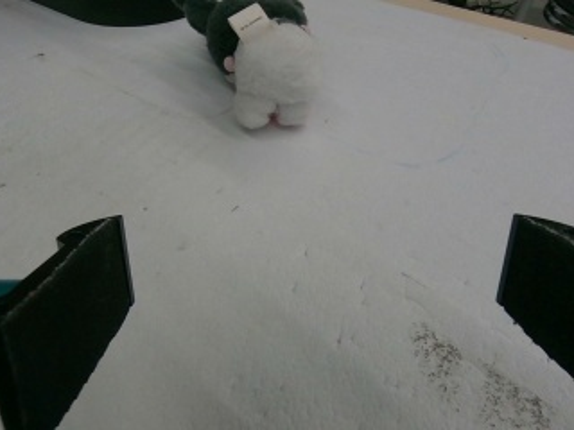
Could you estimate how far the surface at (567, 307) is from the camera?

Approximately 7.7 cm.

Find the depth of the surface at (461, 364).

Approximately 14.6 cm.

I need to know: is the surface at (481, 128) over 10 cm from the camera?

Yep.

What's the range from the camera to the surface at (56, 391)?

Approximately 6.3 cm.

